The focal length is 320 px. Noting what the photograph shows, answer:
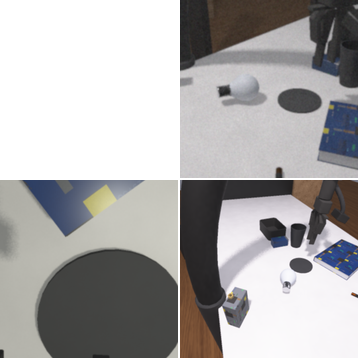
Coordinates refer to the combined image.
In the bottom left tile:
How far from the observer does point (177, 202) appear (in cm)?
18.2

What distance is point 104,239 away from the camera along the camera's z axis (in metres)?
0.19

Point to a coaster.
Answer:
[111,313]

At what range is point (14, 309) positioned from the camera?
201 mm

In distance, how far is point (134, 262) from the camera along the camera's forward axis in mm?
189
